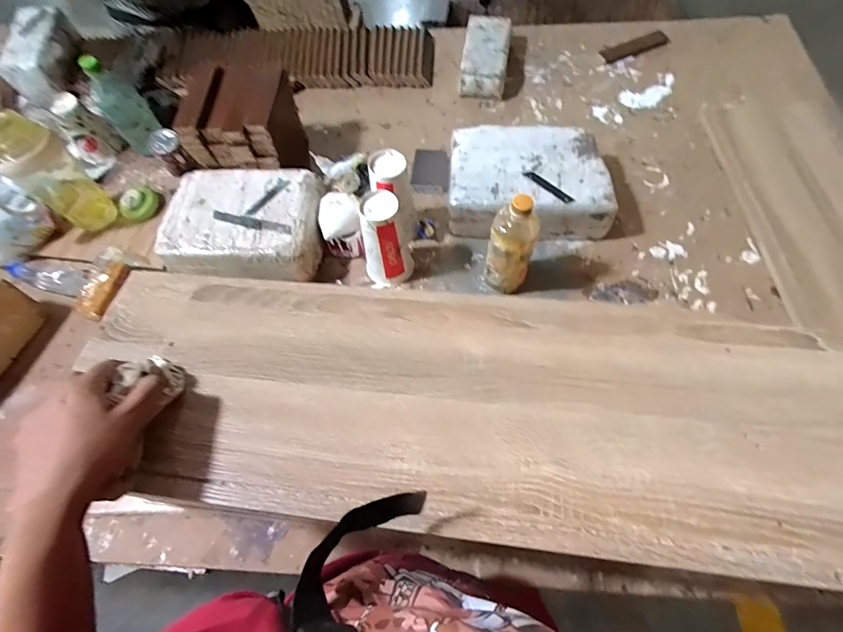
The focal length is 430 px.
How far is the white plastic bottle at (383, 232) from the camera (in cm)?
72.3
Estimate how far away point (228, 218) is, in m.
0.74
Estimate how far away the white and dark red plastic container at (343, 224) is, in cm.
78.6
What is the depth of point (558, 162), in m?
0.75
